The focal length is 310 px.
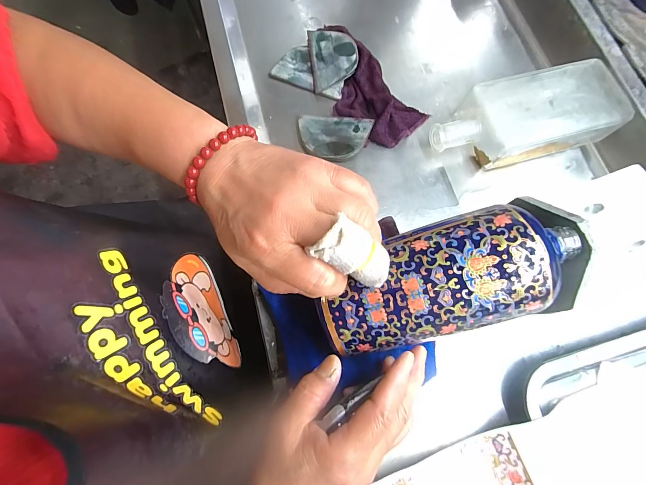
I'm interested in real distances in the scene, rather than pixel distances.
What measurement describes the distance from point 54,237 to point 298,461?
0.674 feet

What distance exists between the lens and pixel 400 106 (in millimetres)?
399

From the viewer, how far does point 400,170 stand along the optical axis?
0.380 metres

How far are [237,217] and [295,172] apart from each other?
0.140ft

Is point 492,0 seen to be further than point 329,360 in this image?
Yes

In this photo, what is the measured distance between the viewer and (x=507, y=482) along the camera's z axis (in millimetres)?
283

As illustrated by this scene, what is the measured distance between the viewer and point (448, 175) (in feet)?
1.245

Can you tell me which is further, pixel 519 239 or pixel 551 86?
pixel 551 86

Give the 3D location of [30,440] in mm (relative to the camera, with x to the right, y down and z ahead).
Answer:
(-145, 98, 156)

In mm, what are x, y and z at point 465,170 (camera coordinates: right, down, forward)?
(176, -89, 389)

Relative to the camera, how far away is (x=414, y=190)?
374 mm

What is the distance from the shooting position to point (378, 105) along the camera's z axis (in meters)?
0.382

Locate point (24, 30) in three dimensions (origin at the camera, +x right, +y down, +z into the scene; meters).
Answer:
(-0.215, -0.153, 0.227)

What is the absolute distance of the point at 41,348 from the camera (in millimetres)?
171

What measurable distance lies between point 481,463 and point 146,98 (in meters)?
0.410

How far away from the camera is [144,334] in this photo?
230mm

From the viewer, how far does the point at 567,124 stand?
13.96 inches

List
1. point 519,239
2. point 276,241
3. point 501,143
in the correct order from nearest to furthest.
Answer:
point 276,241 → point 519,239 → point 501,143

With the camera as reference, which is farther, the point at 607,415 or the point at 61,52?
the point at 607,415

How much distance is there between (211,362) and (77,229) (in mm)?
149

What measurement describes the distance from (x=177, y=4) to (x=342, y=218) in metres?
1.346

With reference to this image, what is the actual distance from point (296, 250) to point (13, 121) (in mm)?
232

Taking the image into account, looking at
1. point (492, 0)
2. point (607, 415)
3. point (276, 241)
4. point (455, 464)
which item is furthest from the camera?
point (492, 0)
